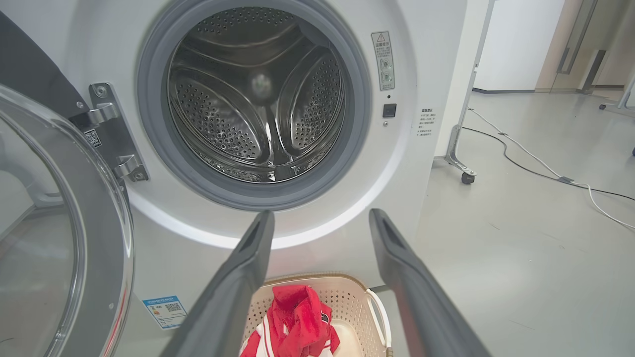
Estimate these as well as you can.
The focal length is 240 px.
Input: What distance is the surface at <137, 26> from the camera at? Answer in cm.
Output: 24.4 cm
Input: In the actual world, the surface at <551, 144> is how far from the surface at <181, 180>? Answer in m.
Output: 1.890 m
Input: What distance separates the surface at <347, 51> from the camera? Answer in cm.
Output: 29.7 cm
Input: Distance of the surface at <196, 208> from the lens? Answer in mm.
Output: 369 mm
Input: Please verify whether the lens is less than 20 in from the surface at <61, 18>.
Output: Yes
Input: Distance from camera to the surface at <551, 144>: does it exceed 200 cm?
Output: No
